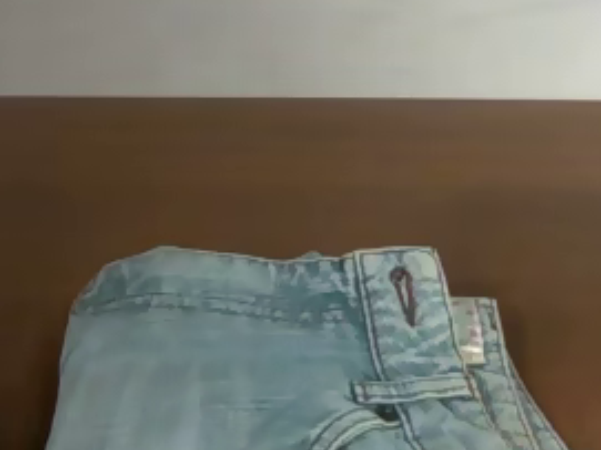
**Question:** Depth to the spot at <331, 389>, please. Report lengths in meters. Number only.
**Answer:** 0.290

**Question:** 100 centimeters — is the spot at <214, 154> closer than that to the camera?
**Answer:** yep

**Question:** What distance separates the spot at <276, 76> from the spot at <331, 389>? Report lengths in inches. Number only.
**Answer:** 15.9

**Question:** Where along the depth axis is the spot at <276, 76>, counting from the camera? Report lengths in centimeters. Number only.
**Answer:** 64.3

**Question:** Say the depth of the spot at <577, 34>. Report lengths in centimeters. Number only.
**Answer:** 56.4

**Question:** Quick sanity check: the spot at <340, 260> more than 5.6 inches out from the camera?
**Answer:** yep

